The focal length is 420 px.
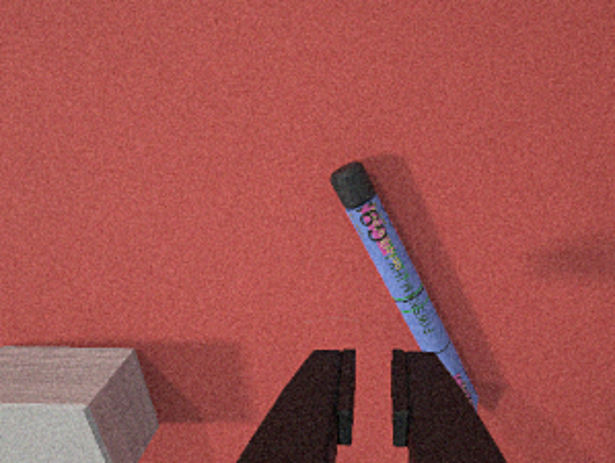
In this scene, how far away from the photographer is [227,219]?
0.11m

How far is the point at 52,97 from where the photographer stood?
0.10 metres

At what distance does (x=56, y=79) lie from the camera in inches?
4.04

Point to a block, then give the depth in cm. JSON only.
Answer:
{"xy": [52, 416], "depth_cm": 11.1}

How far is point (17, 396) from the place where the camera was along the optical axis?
0.376ft

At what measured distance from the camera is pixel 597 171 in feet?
0.29

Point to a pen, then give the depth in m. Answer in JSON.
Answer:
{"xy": [398, 268], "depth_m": 0.097}
